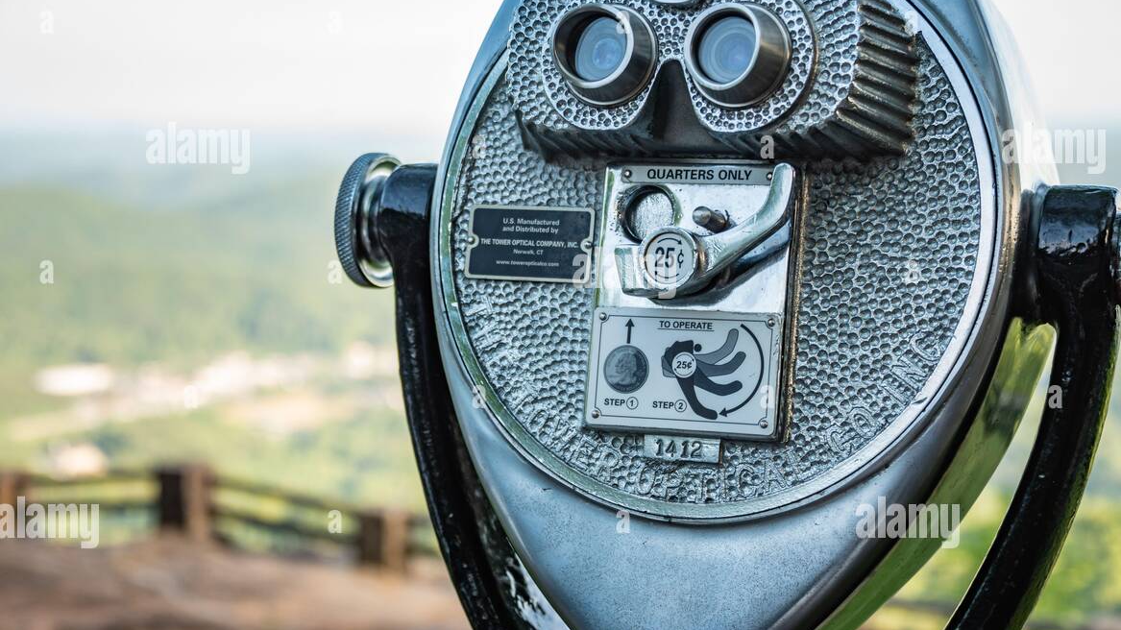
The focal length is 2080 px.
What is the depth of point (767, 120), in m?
1.055
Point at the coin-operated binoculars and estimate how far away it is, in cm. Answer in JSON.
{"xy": [747, 305], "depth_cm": 107.4}
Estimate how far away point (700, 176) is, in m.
1.099
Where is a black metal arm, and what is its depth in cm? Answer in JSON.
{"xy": [452, 464], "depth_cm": 119.8}
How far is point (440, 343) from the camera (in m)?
1.185
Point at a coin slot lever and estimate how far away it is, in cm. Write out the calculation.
Position in the image: (700, 253)
Edge pixels: (622, 287), (792, 200)
Apparent size = sqrt((792 - 622)**2 + (287 - 200)**2) = 191 px
Actual size ~ 9.8 cm
Depth = focal length * actual size / apparent size = 2080 * 9.8 / 191 = 106.7 cm
